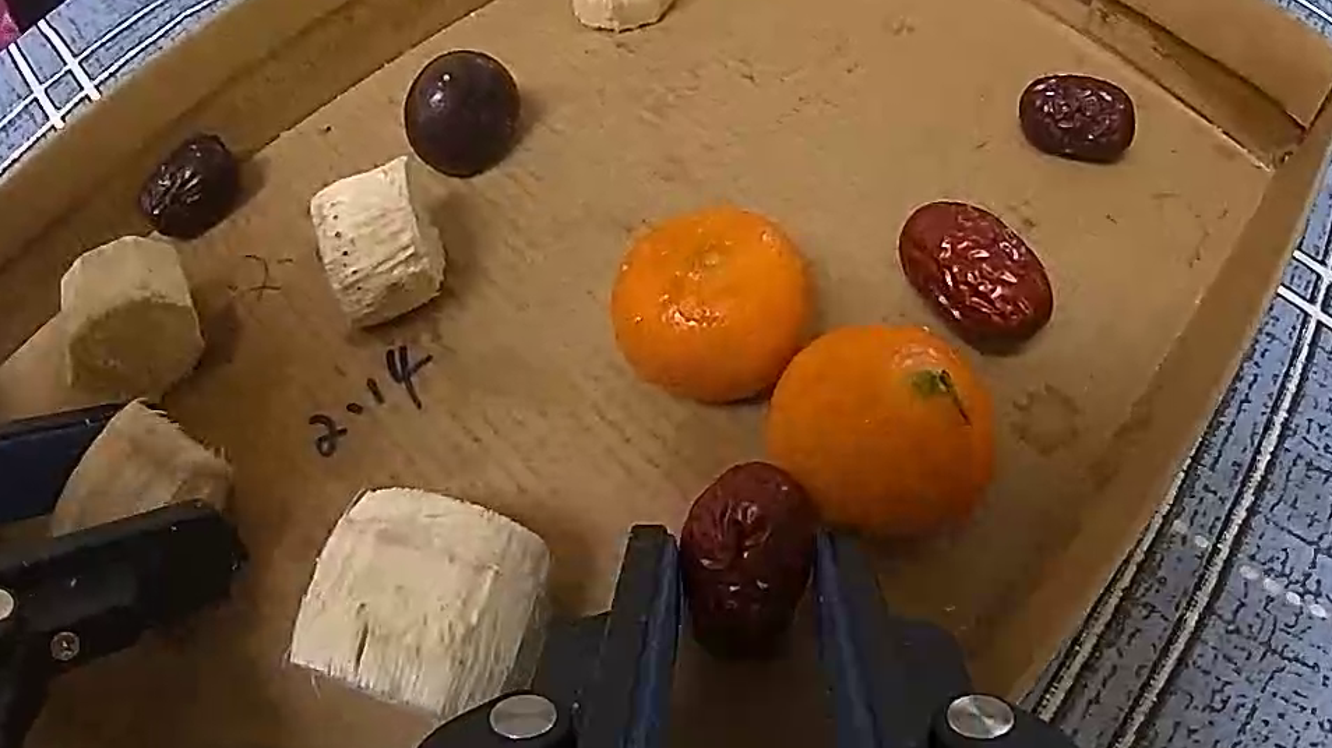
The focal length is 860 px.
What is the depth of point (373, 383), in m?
0.15
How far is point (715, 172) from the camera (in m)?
0.18
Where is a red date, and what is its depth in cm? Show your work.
Pixel: (961, 256)
Edges: (915, 211), (1036, 331)
Apparent size = √((1036 - 915)² + (331 - 211)²) = 170 px
Physical size ≈ 3.2 cm
Depth = focal length × physical size / apparent size = 860 × 3.2 / 170 = 16.2 cm
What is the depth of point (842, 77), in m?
0.20
